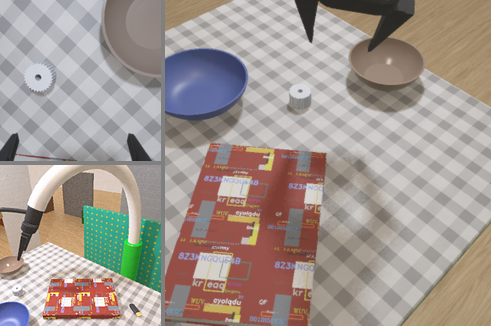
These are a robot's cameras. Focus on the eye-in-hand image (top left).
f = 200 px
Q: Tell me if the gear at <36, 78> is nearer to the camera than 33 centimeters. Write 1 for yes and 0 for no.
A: 1
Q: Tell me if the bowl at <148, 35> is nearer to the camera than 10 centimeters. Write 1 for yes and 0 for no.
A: 0
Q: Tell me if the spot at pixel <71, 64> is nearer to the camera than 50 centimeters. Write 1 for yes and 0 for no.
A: 1
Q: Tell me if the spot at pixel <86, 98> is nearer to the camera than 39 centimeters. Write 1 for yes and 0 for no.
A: 1
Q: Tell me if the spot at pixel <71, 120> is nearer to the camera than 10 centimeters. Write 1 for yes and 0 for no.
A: 0
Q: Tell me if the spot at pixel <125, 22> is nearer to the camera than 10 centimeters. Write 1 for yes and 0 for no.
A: 0
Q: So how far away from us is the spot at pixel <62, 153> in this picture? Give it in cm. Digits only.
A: 27.1
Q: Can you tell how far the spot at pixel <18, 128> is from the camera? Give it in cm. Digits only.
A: 27.1
